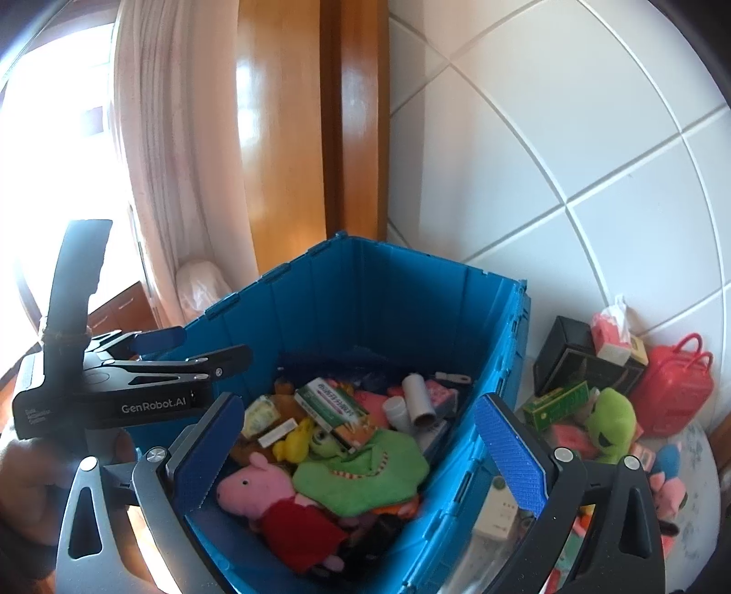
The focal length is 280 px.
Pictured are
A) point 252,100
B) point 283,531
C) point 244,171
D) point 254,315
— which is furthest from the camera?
point 244,171

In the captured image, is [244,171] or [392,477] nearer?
[392,477]

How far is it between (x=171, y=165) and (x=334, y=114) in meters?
0.913

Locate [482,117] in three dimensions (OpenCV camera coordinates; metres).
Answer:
(0.279, -0.447, 0.489)

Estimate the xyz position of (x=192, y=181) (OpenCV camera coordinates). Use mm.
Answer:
(-806, -627, 1065)

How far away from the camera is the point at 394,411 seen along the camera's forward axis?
1.654 feet

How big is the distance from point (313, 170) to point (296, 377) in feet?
1.568

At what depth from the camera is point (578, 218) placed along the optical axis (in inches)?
19.26

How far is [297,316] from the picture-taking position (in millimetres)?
555

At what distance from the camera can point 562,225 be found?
0.522 m

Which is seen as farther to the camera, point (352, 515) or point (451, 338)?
point (451, 338)

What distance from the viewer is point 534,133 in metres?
0.444

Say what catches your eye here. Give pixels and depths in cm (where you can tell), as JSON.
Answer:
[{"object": "green box", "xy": [555, 402], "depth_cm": 49.5}, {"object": "red toy case", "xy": [676, 393]}, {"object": "black box", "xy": [576, 361], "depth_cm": 50.8}, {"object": "green alien plush", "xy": [610, 421]}, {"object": "blue crate", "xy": [389, 297], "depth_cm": 64.6}, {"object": "pink pig plush", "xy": [256, 485], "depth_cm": 33.6}]

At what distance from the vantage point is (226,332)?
417 mm

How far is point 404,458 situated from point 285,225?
0.651m

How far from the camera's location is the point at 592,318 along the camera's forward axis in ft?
1.718

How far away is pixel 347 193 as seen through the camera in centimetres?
65.8

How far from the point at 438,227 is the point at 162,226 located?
115.9 cm
